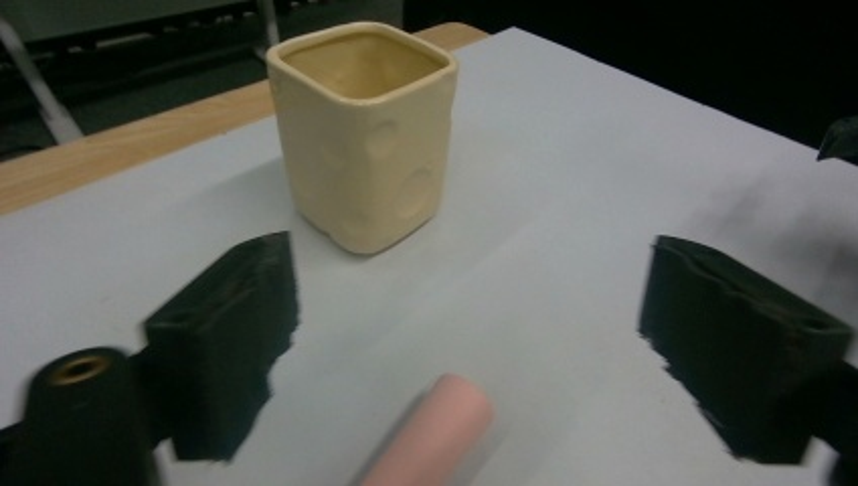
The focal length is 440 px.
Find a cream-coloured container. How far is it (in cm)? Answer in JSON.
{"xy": [361, 77], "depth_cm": 27.8}
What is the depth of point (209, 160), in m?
0.336
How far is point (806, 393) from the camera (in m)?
0.061
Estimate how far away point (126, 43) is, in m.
1.749
